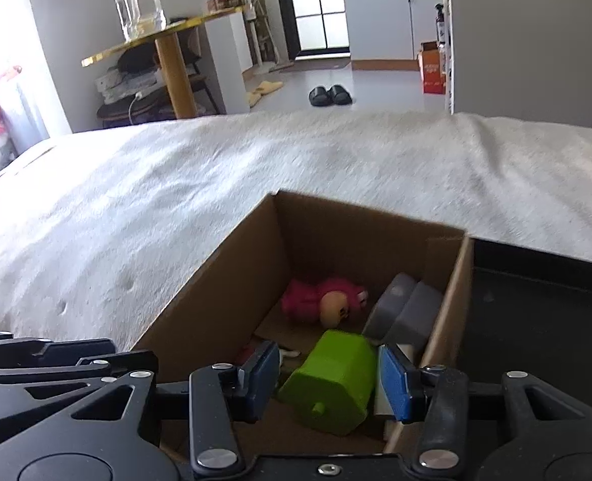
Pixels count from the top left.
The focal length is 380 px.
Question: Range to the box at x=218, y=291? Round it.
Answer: 25cm

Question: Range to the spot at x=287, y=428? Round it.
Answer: 22cm

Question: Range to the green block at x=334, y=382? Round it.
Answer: 20cm

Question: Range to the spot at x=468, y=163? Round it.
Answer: 48cm

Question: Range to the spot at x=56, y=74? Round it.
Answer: 131cm

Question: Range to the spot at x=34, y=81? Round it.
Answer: 137cm

